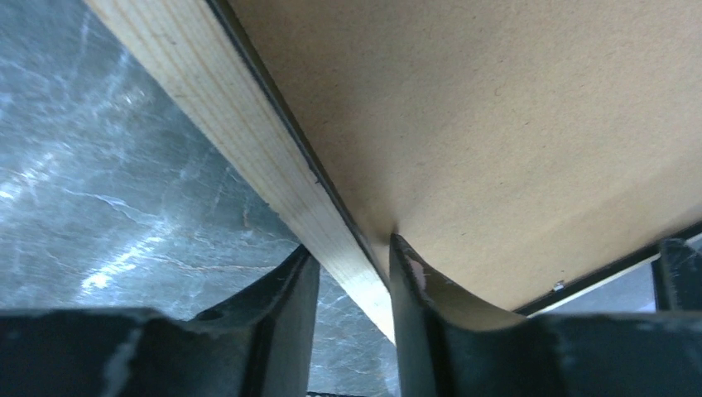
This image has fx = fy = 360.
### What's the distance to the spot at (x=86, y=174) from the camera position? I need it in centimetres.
9.4 cm.

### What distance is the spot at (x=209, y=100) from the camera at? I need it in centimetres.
8.7 cm.

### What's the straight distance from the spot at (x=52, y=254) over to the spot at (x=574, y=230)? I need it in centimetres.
24.7 cm.

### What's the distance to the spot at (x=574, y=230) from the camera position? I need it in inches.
8.4 in.

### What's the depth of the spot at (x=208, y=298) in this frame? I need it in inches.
6.0 in.

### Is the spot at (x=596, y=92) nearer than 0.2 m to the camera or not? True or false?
True.

